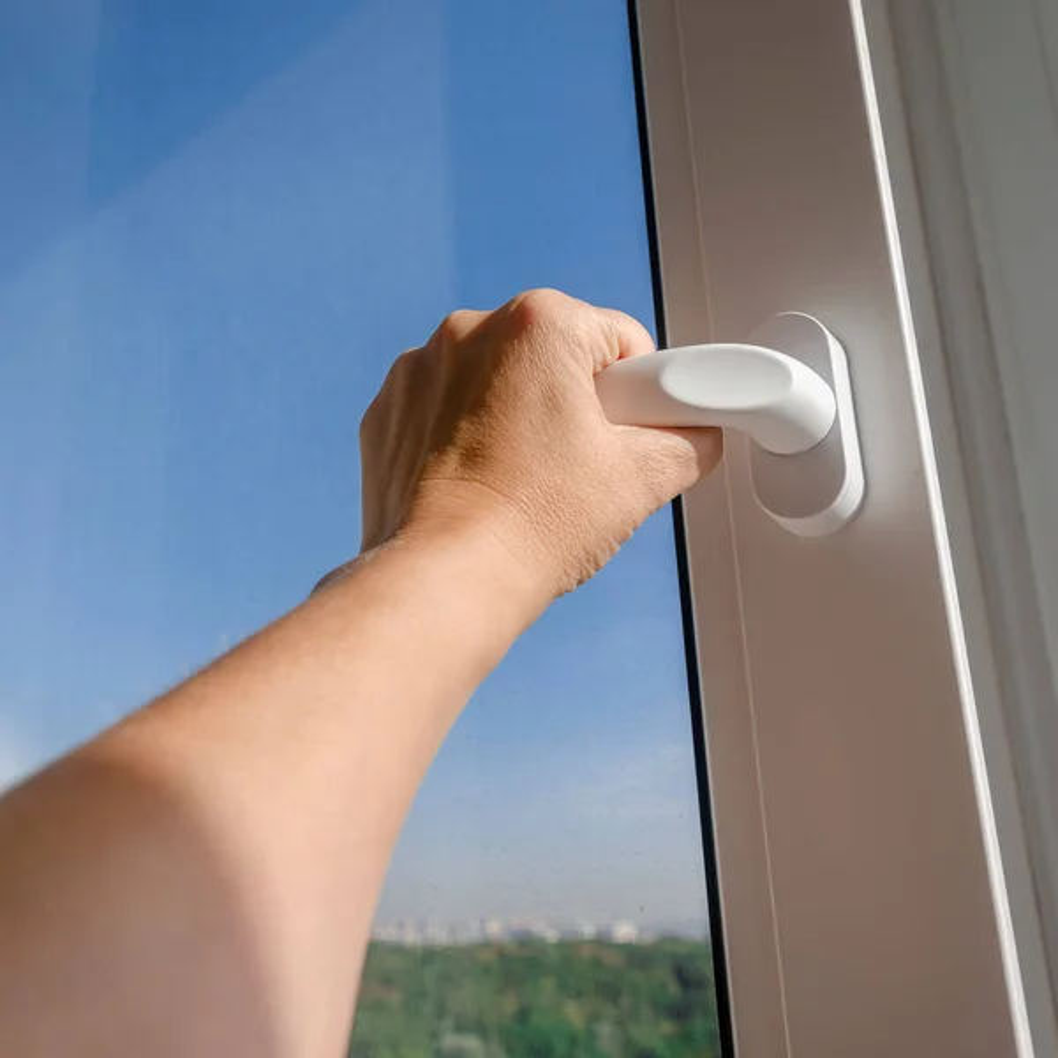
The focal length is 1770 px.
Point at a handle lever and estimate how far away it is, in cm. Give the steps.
Position in the image: (766, 411)
Opposite edges: (618, 362), (861, 464)
Span in the image = sqrt((861 - 618)**2 + (464 - 362)**2) = 264 px
Physical span ~ 8.0 cm
Distance = focal length * physical span / span in the image = 1770 * 8.0 / 264 = 53.6 cm
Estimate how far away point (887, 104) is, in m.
0.58
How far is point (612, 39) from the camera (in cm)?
69.2
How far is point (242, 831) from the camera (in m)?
0.40
